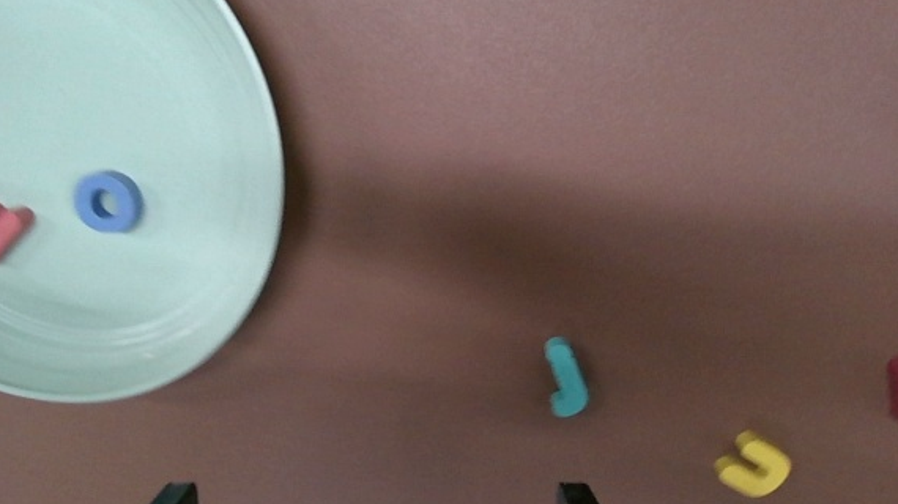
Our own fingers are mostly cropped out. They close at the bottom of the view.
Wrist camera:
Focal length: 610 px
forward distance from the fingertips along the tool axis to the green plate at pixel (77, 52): 0.08 m
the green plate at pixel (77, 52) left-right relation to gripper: left
